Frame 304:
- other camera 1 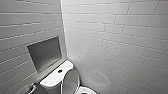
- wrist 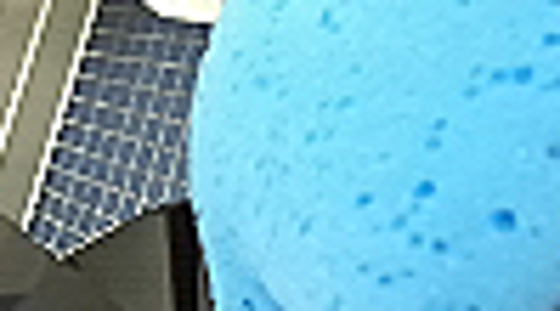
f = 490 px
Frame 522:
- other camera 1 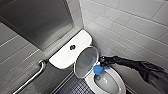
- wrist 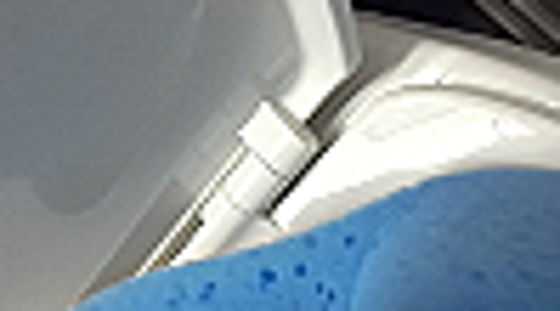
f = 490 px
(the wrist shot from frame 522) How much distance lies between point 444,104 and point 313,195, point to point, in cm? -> 6.5 cm
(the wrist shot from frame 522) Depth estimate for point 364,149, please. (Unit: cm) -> 19.8 cm
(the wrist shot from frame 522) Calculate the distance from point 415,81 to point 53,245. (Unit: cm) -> 15.6 cm
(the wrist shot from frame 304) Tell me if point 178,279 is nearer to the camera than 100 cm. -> Yes
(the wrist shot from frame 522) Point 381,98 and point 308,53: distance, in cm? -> 3.4 cm
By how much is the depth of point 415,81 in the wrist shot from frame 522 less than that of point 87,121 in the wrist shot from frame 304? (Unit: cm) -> 80.4 cm
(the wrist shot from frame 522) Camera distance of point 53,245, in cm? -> 19.8 cm
